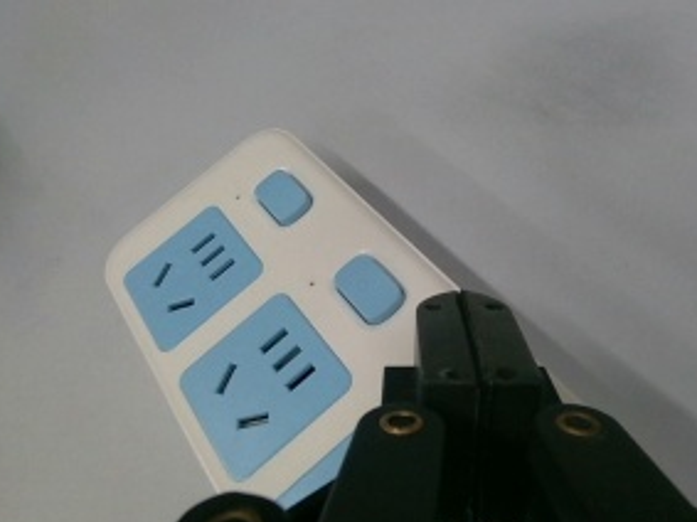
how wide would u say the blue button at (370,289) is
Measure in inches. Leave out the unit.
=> 0.4
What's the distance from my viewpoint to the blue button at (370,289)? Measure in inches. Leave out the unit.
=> 5.0
